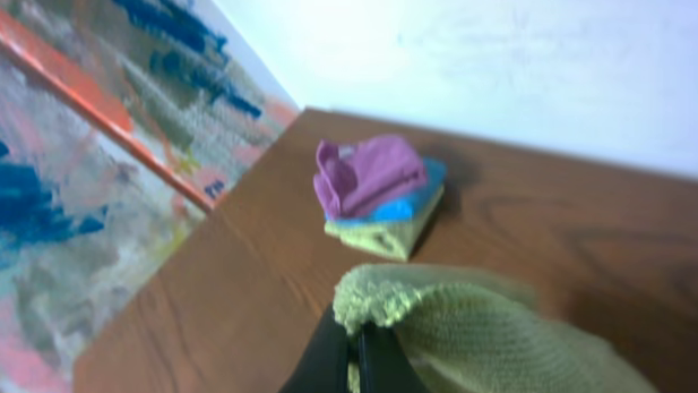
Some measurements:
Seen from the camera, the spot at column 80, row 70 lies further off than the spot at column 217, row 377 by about 32.8 cm.
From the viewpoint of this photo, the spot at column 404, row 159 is 48.2 cm away.
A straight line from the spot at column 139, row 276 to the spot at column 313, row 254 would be 76.8 cm long.
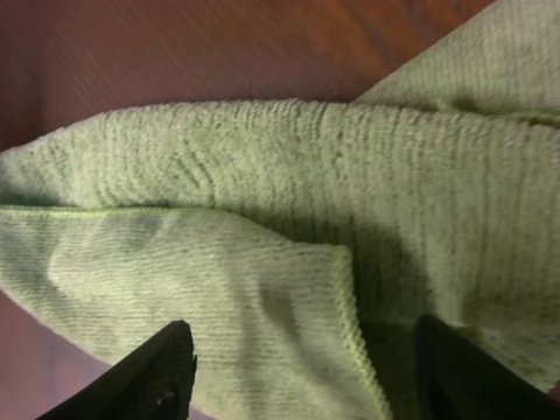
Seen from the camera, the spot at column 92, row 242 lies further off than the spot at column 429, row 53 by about 3.7 cm.
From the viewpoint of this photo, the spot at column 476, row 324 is 10.9 cm away.
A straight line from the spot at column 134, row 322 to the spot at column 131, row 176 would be 5.8 cm long.
